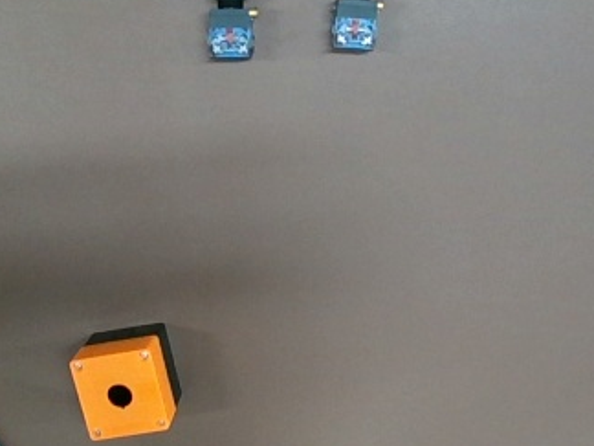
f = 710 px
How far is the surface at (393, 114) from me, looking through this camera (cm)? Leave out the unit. 61.5
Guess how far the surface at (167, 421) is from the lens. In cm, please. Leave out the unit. 62.6
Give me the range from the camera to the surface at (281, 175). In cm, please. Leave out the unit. 63.2
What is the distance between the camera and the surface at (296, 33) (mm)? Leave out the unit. 603
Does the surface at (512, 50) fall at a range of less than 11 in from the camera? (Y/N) N.
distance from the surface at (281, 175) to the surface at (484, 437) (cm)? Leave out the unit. 32.6
